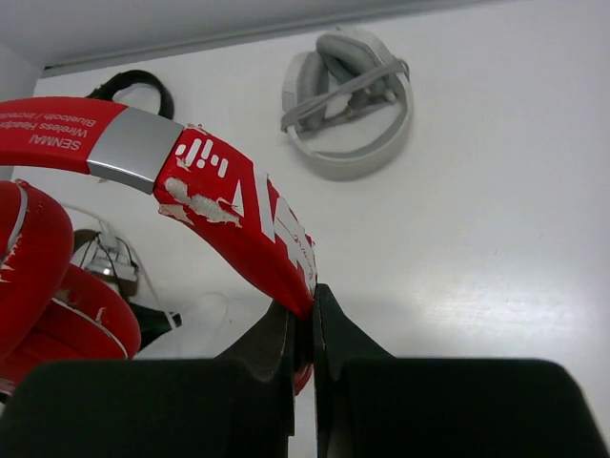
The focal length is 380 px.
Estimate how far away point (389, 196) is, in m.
0.522
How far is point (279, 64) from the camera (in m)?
0.630
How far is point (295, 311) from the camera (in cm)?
10.6
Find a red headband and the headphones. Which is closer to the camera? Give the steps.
Red headband: pixel (206, 185), depth ≈ 8.6 cm
Headphones: pixel (369, 75), depth ≈ 48.5 cm
Compare the depths: 8.6 < 48.5
Closer to the camera: red headband
